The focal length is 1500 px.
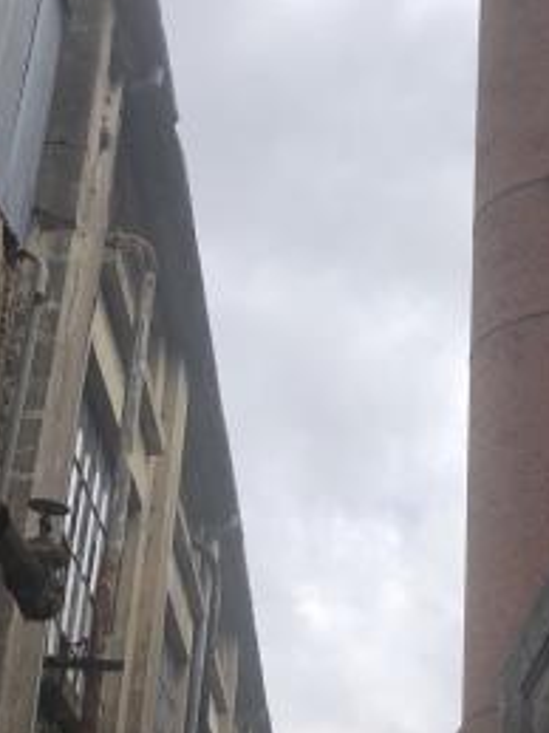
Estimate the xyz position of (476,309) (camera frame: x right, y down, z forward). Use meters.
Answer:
(2.46, -0.69, 18.18)

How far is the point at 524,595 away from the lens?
52.8 ft

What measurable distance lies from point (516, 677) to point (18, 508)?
6806 millimetres

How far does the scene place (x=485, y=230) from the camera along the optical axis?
61.0 ft

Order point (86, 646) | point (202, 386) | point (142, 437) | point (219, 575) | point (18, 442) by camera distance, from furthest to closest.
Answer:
point (219, 575) > point (202, 386) > point (142, 437) > point (86, 646) > point (18, 442)

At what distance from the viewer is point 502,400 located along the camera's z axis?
1713cm

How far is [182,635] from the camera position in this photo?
18075 millimetres

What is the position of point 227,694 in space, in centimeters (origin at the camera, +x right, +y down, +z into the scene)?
(-71, 513, 2400)

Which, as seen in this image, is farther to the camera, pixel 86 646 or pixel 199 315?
pixel 199 315

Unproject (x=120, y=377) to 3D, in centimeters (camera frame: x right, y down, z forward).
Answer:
(-133, 9, 1324)

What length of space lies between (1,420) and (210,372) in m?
7.71

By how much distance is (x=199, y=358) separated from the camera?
1698cm

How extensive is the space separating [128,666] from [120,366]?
290 cm

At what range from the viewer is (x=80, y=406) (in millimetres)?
11558

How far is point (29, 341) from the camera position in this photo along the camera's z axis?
10.1 metres

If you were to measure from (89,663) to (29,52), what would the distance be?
4.20 metres

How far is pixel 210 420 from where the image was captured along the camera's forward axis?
18120 millimetres

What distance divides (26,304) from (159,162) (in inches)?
138

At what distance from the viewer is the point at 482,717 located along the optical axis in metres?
16.2

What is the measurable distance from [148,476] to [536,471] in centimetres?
428

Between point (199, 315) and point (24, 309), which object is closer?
point (24, 309)

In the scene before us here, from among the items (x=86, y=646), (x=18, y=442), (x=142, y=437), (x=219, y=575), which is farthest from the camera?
(x=219, y=575)

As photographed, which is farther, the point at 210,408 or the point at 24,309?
the point at 210,408
